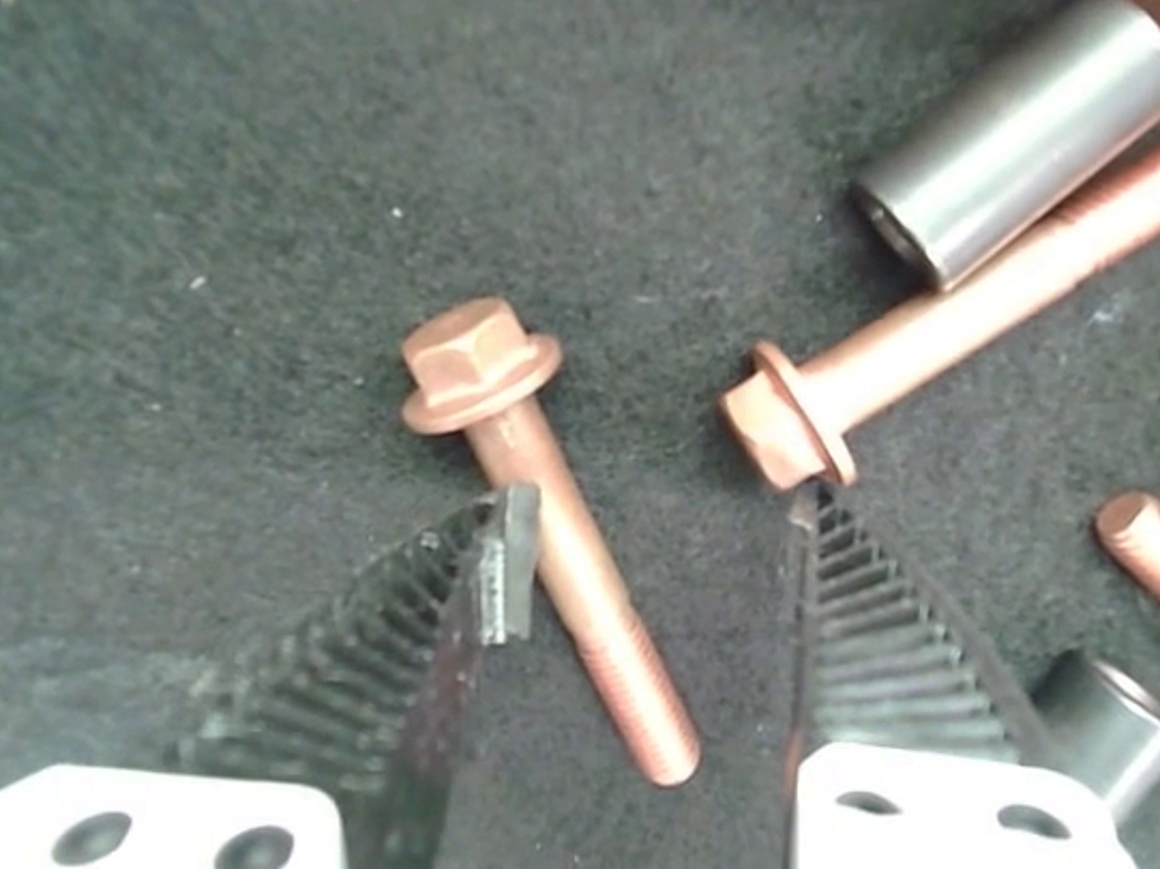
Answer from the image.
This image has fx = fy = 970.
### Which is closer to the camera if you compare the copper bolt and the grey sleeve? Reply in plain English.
The grey sleeve sits closer.

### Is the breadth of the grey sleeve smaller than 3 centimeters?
yes

